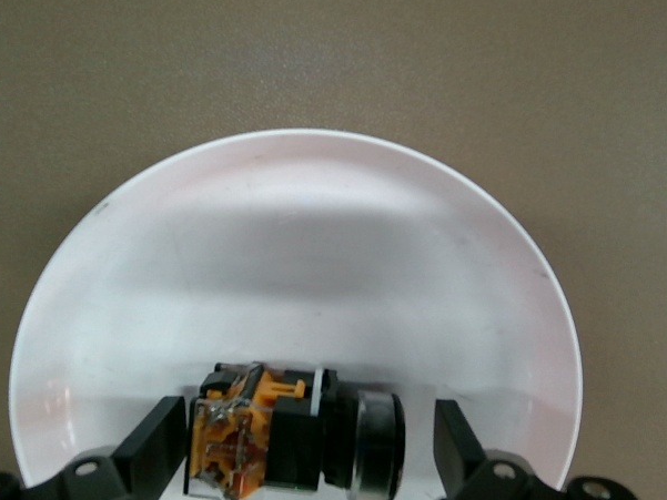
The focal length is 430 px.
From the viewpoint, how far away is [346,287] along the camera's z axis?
0.153 m

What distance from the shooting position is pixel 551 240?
6.09 inches

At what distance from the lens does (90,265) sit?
0.446ft

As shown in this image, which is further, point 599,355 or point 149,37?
point 599,355

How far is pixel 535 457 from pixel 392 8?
0.537 feet

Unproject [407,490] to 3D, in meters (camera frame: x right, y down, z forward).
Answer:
(0.030, 0.096, 0.168)

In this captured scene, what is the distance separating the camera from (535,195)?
0.498 ft

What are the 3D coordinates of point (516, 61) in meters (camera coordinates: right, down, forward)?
(0.062, -0.064, 0.144)

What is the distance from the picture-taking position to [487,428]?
0.528 ft

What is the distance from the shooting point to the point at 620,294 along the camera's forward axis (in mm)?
159

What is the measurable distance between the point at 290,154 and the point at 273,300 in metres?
0.052

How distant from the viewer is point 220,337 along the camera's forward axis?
15.4 centimetres

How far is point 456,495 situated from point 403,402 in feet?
0.227

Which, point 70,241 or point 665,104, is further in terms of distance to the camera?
point 665,104

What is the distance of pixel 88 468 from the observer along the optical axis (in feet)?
0.346

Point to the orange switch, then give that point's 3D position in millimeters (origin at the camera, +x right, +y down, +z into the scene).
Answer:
(262, 441), at (-22, 60, 133)

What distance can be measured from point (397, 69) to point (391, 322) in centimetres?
8.8

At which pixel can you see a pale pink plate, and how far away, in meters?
(295, 243), 0.149 meters
